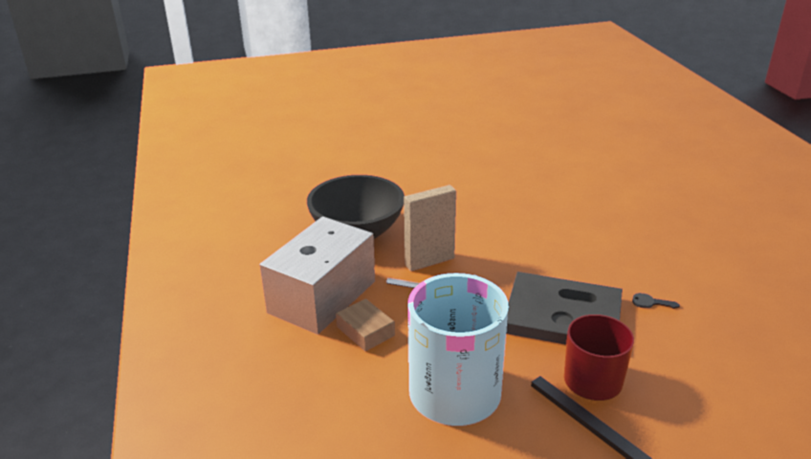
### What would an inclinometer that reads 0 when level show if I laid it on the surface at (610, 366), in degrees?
88

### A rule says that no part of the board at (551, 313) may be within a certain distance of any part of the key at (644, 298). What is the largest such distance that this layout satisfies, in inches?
0.4

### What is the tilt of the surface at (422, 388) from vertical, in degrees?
0

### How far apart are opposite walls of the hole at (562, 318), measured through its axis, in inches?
0.7

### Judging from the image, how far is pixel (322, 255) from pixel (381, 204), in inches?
6.0

